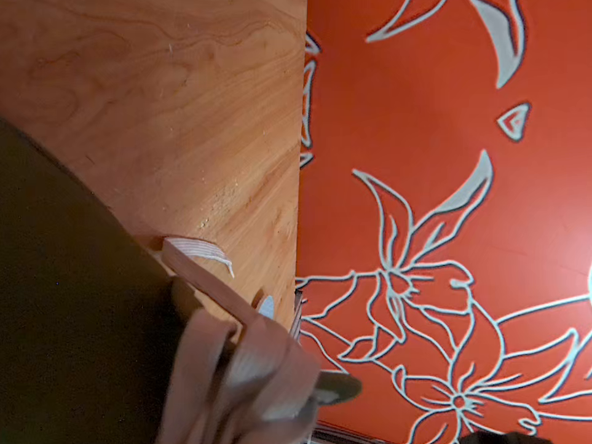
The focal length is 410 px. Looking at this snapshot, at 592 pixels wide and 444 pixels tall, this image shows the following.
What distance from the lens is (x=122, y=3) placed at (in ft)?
0.52

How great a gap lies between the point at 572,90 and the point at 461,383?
429 mm

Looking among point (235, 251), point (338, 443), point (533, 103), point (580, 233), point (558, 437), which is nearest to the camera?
point (235, 251)

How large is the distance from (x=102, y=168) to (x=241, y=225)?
0.597ft

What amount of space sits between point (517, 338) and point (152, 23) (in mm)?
647

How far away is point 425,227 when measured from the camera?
0.61m

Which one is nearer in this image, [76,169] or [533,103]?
[76,169]

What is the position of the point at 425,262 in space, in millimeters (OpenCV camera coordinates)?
(187, 56, 627)

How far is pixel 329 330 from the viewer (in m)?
0.71

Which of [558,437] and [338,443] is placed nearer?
[558,437]

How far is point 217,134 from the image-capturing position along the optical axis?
265 mm

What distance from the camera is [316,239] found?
0.66 m

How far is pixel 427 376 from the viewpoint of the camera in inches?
27.53

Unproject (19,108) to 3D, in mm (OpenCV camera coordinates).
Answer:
(-82, -31, 116)

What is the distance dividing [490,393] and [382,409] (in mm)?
176

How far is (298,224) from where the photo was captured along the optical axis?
0.65 m

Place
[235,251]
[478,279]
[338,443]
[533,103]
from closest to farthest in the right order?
[235,251] < [533,103] < [478,279] < [338,443]

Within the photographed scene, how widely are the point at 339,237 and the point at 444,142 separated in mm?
193

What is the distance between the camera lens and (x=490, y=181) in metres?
0.57

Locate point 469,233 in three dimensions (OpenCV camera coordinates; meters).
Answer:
(0.237, 0.016, 0.598)

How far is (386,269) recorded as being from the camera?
647 millimetres

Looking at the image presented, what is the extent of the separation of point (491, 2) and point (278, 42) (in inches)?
11.03

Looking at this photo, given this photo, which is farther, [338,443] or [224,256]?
[338,443]
